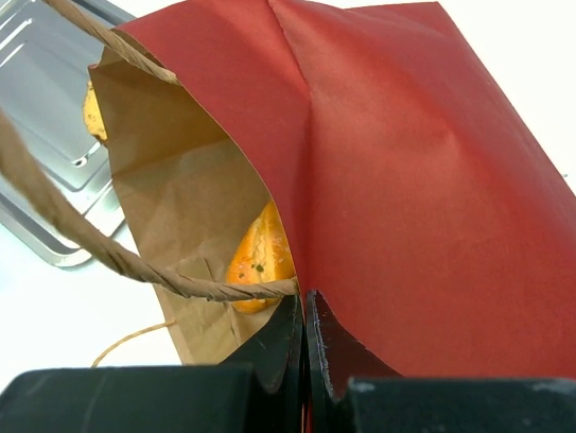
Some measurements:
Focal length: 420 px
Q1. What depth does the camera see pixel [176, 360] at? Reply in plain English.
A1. Approximately 359 millimeters.

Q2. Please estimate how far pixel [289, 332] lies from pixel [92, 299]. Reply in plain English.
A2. Straight line: 344 millimeters.

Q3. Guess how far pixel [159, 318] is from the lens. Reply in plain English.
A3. Somewhere near 373 millimeters.

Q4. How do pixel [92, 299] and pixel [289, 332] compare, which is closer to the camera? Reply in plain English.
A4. Pixel [289, 332] sits closer.

